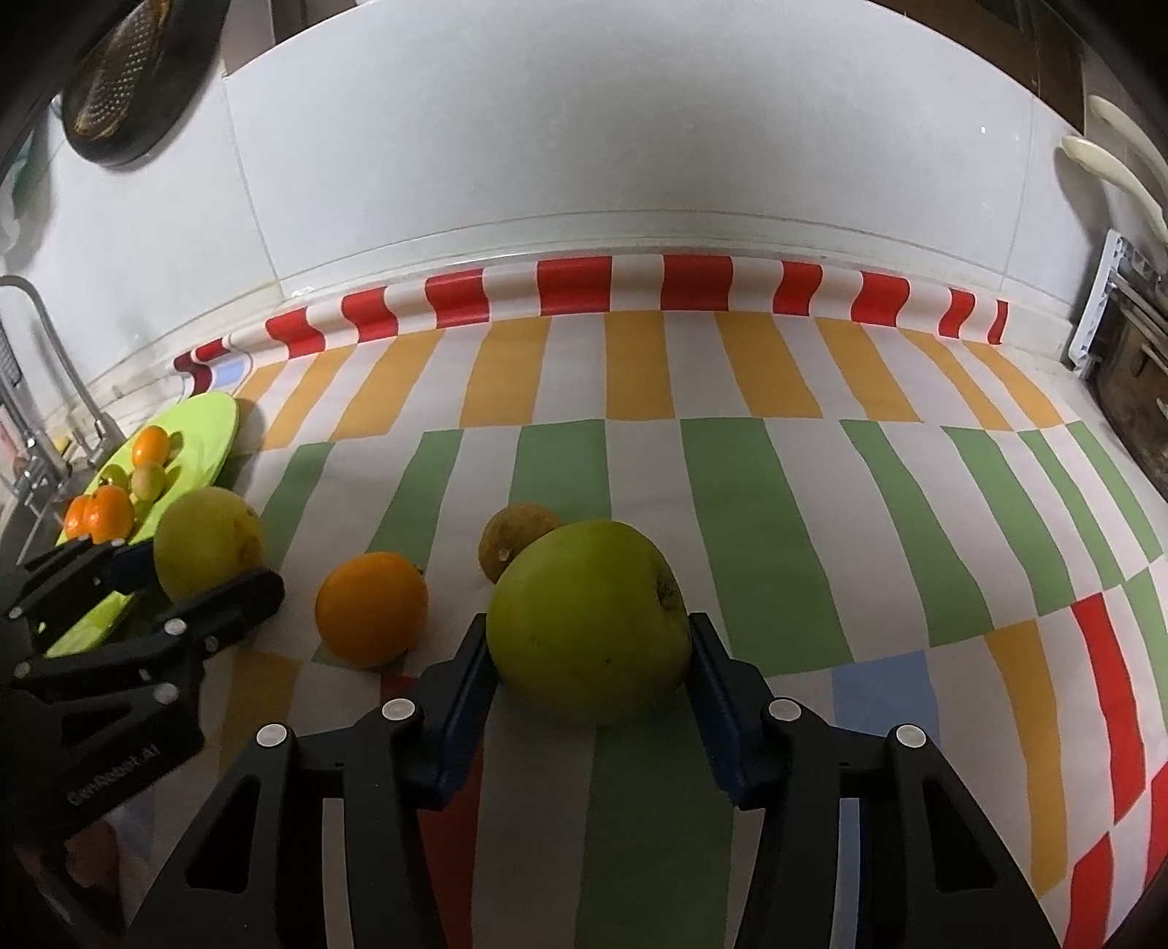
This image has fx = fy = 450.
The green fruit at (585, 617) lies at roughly 3.4 inches from the camera.
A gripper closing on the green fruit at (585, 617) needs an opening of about 1.8 inches.
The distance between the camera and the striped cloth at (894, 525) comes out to 5.8 inches.
